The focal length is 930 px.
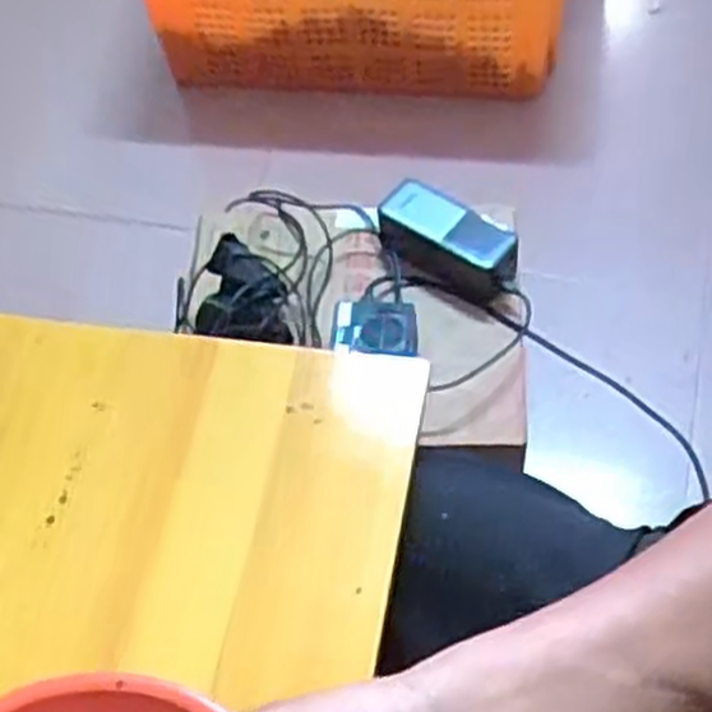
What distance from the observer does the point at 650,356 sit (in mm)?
1098

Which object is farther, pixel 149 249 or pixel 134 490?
pixel 149 249

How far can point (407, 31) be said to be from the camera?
1.27m

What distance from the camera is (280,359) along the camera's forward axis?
526 millimetres

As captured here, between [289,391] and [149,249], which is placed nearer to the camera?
[289,391]

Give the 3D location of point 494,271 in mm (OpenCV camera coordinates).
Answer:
(127, -71, 851)

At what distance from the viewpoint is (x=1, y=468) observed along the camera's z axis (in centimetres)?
51.1

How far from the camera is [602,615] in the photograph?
0.35 metres

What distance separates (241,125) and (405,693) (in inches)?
54.31

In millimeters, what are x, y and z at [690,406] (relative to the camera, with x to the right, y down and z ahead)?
(410, 64, 1107)

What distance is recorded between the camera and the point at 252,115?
1.57 m

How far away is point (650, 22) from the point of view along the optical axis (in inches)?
61.49

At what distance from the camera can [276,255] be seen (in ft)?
3.02

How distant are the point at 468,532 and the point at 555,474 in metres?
0.60

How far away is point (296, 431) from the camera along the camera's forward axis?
1.687ft

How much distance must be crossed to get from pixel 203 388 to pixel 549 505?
8.26 inches

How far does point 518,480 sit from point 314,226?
0.45 m

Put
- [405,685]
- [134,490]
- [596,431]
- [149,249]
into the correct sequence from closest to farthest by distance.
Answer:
[405,685], [134,490], [596,431], [149,249]

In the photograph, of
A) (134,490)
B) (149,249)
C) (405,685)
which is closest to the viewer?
(405,685)

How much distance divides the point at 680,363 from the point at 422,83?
56.3 cm

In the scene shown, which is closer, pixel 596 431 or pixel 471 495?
pixel 471 495

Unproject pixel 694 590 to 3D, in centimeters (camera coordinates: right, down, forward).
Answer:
(13.5, 9.3, 34.9)

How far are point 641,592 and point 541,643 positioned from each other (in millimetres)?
49
